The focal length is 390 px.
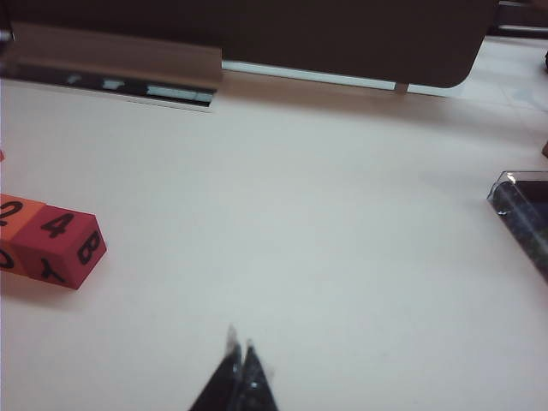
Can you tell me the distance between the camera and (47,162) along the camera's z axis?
495 millimetres

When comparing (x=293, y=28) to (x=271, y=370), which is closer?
(x=271, y=370)

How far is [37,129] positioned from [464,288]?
1.887ft

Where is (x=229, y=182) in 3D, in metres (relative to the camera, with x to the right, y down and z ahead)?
(-0.063, -0.027, 0.491)

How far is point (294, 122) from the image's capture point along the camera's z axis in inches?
24.10

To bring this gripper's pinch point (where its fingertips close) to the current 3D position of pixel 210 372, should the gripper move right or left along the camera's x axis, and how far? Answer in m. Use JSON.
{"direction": "left", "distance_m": 0.046}

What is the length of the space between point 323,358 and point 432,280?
0.149 m

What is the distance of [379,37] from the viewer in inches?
24.68

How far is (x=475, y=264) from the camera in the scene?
0.422 meters

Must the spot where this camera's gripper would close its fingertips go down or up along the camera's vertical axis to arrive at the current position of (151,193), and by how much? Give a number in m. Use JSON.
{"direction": "up", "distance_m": 0.050}

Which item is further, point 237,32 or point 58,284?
point 237,32

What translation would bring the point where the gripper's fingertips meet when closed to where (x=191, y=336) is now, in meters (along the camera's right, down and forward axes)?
(-0.066, 0.077, 0.240)

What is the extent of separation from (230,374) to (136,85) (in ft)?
2.168

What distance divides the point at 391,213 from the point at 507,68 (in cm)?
58.7

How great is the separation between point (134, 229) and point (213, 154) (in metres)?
0.161

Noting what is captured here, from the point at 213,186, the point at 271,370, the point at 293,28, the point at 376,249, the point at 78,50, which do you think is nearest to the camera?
the point at 271,370

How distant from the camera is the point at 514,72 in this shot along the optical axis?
0.819m

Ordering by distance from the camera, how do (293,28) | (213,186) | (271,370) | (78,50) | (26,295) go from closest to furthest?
(271,370) → (26,295) → (213,186) → (293,28) → (78,50)

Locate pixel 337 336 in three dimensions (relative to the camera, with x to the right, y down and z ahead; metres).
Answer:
(0.052, 0.117, 0.346)

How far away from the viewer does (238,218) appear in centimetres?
44.6

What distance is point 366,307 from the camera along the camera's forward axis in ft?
1.213

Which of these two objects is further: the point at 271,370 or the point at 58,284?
the point at 58,284

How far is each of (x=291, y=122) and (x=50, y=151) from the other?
13.29 inches

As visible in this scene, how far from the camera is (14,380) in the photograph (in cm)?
29.8

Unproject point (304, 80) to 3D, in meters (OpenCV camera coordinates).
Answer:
(0.047, -0.231, 0.723)

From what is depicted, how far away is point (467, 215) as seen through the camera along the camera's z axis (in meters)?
0.478

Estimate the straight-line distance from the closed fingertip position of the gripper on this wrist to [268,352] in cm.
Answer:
25.1
